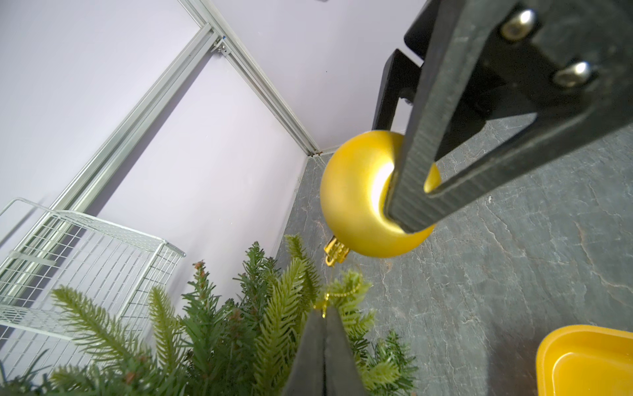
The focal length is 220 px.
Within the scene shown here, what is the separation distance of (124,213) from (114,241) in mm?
46

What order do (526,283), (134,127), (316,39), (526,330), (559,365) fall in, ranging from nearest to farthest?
(559,365)
(526,330)
(526,283)
(134,127)
(316,39)

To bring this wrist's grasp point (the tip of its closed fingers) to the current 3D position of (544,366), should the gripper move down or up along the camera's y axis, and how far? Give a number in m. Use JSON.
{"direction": "down", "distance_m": 0.111}

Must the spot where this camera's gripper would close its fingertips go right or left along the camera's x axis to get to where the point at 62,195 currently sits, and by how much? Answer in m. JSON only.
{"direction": "left", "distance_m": 0.359}

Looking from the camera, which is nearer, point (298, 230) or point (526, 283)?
point (526, 283)

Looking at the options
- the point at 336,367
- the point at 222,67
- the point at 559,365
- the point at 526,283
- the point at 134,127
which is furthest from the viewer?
the point at 222,67

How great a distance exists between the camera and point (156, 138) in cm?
42.0

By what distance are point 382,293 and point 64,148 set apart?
539 mm

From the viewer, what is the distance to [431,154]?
0.07 meters

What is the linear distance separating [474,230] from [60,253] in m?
0.62

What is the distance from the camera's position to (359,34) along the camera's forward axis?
1.459 ft

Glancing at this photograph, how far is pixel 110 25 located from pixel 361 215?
54.2cm

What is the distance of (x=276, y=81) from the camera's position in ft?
2.01

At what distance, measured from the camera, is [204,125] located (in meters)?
0.50

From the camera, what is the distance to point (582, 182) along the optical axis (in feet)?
1.08

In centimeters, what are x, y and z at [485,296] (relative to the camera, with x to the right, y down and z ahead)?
(24.1, 13.7, 32.2)

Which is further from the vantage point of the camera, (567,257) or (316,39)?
(316,39)

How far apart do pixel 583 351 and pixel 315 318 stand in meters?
0.37

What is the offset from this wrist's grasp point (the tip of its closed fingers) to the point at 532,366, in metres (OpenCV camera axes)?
(0.256, 0.142, 0.171)

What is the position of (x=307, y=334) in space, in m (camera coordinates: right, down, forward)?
(-0.003, 0.034, 0.059)

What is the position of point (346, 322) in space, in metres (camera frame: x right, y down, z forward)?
(0.012, 0.053, 0.099)

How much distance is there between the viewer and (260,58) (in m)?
0.57

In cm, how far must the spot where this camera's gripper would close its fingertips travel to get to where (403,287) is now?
34.1

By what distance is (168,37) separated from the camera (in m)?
0.45

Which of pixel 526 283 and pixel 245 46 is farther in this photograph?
pixel 245 46

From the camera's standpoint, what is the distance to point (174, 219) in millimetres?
437

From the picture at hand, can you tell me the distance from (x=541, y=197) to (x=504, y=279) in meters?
0.14
